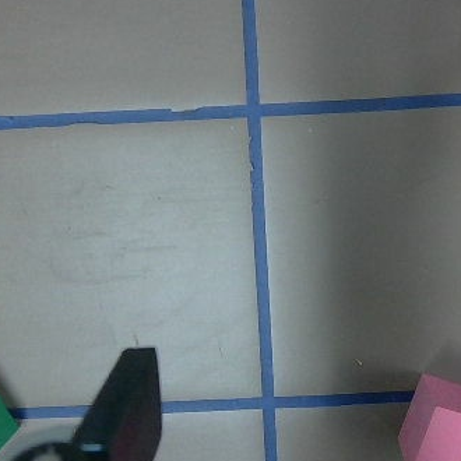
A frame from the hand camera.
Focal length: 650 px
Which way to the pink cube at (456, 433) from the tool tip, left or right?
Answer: right
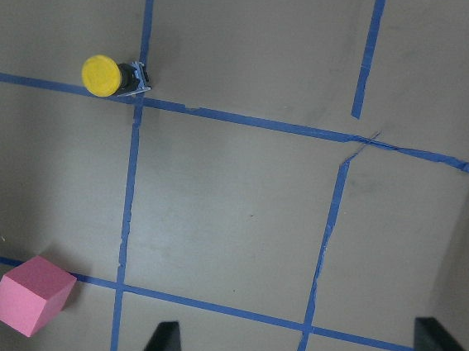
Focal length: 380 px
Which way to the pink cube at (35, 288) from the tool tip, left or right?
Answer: left
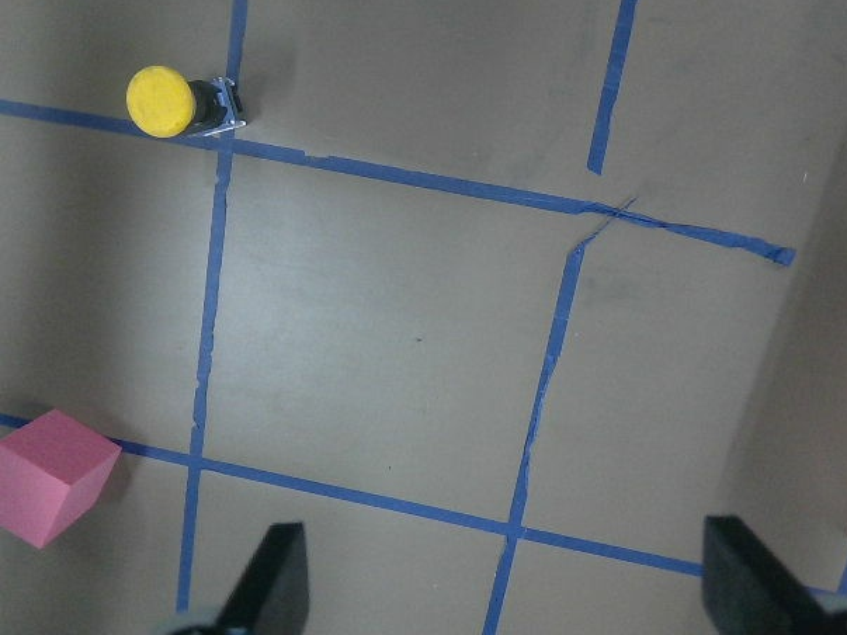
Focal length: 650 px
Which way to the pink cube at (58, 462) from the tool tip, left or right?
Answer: left
